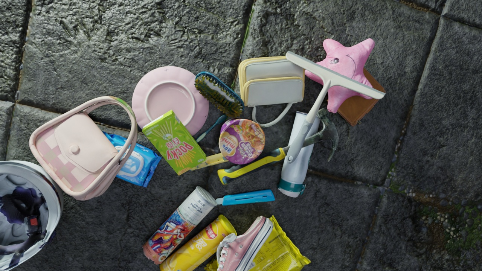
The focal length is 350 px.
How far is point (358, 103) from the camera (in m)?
0.906
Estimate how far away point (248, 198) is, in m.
0.929
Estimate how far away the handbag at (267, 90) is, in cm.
88.0
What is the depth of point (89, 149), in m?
0.752
